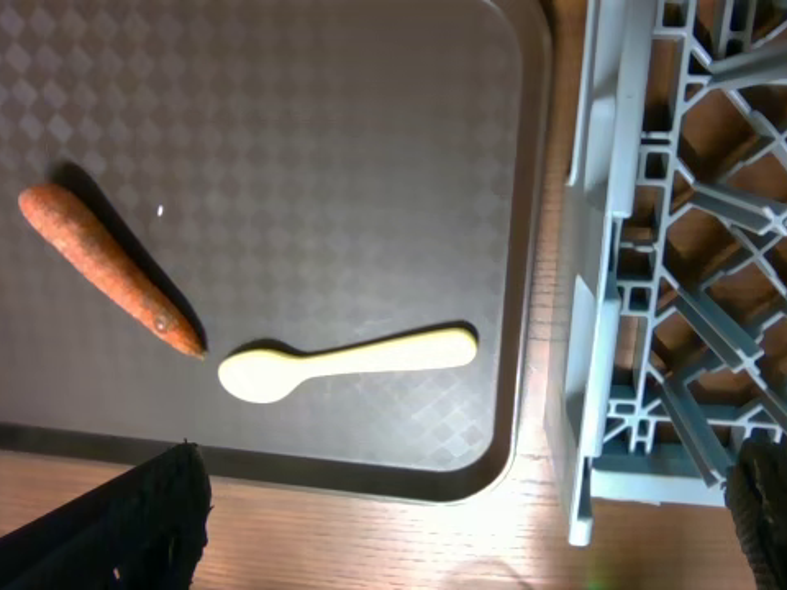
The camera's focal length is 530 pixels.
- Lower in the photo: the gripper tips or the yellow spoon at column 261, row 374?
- The gripper tips.
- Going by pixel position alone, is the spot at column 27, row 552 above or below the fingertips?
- Below.
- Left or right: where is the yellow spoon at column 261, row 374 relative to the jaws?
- Left.
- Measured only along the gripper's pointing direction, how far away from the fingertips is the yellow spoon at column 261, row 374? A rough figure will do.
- Approximately 20 cm.
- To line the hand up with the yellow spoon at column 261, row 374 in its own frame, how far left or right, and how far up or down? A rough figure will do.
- 12 cm to the left, then 11 cm down.
